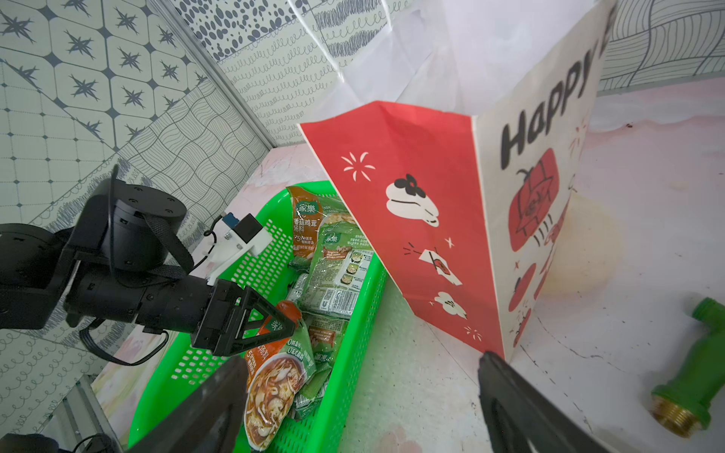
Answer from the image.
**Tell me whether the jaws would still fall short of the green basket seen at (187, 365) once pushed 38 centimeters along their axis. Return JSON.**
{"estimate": false}

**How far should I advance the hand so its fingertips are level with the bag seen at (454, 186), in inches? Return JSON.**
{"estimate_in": 1.9}

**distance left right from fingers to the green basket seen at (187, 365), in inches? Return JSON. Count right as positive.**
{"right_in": -9.2}

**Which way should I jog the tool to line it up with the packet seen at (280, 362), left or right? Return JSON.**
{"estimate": "left"}

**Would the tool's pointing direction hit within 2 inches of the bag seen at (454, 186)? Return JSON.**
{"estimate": false}

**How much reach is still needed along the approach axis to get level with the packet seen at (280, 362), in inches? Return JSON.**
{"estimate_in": 5.7}

